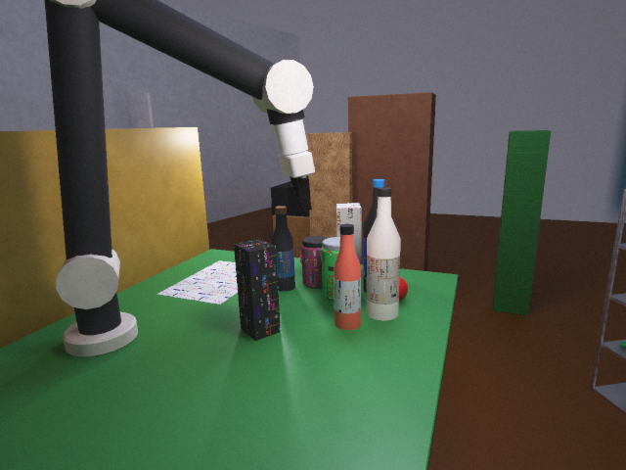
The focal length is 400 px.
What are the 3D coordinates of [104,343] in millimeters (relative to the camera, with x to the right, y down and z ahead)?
(-422, 219, 811)

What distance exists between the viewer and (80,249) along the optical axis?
0.782 m

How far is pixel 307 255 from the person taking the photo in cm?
109.7

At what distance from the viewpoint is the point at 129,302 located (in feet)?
3.507

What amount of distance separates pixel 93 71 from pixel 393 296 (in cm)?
75.4

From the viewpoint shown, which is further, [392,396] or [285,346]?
[285,346]

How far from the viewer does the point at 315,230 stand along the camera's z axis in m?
2.460

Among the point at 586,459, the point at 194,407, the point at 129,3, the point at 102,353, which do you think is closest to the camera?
the point at 194,407

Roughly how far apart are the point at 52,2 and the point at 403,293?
91.5cm

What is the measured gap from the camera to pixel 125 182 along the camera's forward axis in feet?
3.772

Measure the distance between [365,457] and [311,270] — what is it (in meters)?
0.597

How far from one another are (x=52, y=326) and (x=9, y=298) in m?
0.113

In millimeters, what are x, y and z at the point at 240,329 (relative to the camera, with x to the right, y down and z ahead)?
(-165, 213, 906)

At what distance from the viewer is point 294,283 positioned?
1128 mm

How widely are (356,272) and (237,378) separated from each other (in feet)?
1.052

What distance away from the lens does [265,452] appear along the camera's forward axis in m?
0.561

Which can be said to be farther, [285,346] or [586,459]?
[586,459]

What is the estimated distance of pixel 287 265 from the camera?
1.090 meters

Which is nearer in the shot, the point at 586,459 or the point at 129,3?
the point at 129,3

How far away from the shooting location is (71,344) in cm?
80.5

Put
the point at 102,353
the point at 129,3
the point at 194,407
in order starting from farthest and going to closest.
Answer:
1. the point at 102,353
2. the point at 129,3
3. the point at 194,407

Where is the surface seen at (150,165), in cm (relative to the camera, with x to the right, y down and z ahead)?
(-50.0, -21.2, 123.0)

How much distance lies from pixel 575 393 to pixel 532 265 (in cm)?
82.3
